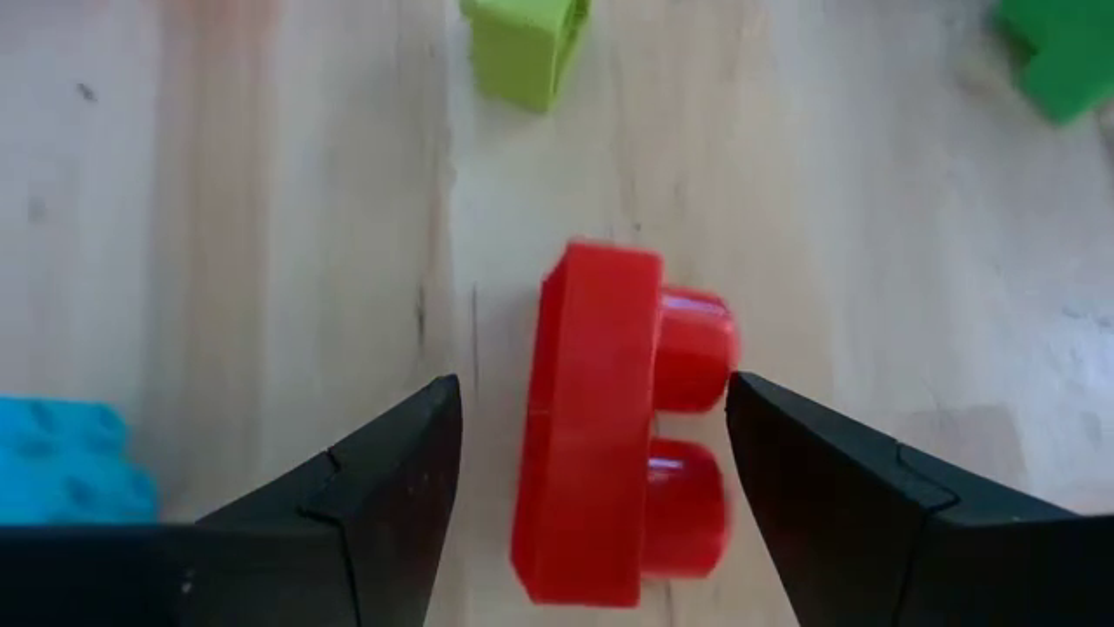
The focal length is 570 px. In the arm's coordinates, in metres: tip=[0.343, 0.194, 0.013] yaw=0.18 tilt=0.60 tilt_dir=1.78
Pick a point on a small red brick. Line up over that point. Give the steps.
Small red brick: pixel (608, 434)
Going straight down, the gripper lands at: (611, 406)
Gap right in the image: about -0.001 m
Gap up in the image: about -0.005 m
Image right, in the arm's axes = (cos(yaw), sin(yaw)) = (cos(0.18), sin(0.18)) = (0.984, 0.179)
Image up, in the arm's axes = (-sin(yaw), cos(yaw)) = (-0.179, 0.984)
Move = gap right * image right + gap up * image up = -0.001 * (0.984, 0.179) + (-0.005) * (-0.179, 0.984) = (0.000, -0.005) m
Target = tip + move = (0.343, 0.194) + (0.000, -0.005) = (0.343, 0.189) m
Distance to move = sqrt(0.000^2 + (-0.005)^2) = 0.005 m
Lined up before the move (within 0.02 m)? 0.005 < 0.02, so yes
